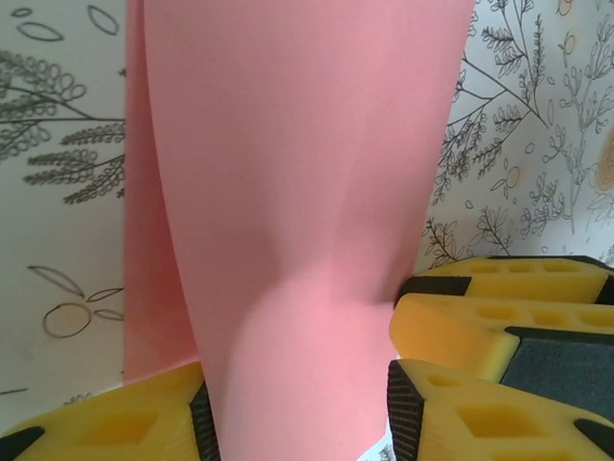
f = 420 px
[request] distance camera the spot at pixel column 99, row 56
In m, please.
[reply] Estimated at 0.074 m.
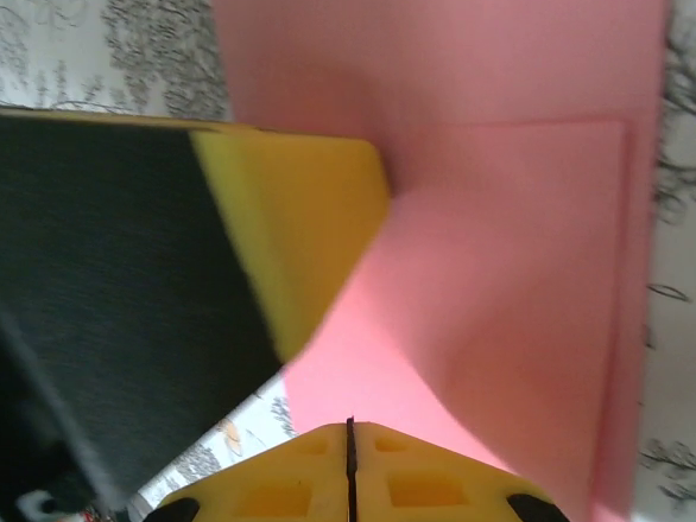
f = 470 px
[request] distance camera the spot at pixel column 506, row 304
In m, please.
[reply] Estimated at 0.086 m.
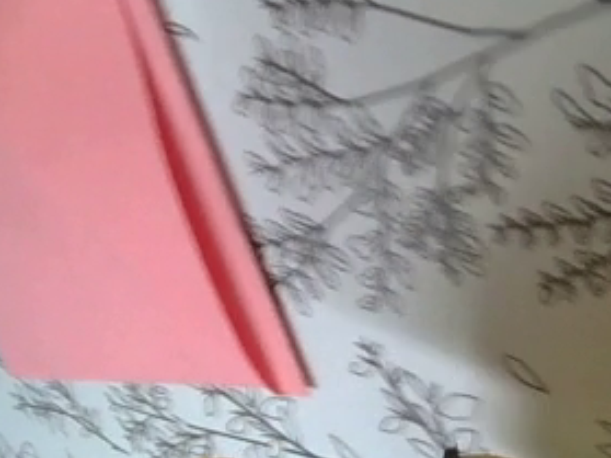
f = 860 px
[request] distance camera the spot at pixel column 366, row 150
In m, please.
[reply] Estimated at 0.095 m.
